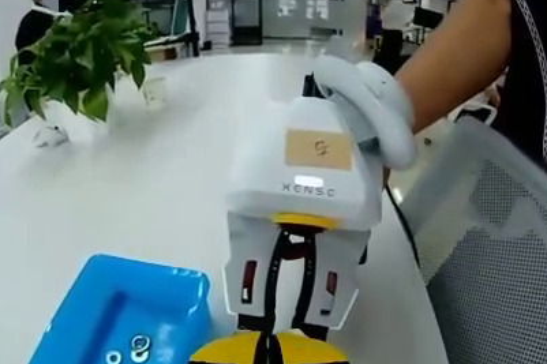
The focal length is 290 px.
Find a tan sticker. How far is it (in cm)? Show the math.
Pixel: (307, 147)
Edges: (285, 147), (351, 152)
Size in pixels = √((351 − 285)² + (152 − 147)²) = 66 px
True size ≈ 2.6 cm
Depth = focal length × true size / size in pixels = 290 × 2.6 / 66 = 11.4 cm
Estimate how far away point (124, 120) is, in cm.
67.5
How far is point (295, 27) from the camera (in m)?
5.334
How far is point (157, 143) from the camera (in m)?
0.543
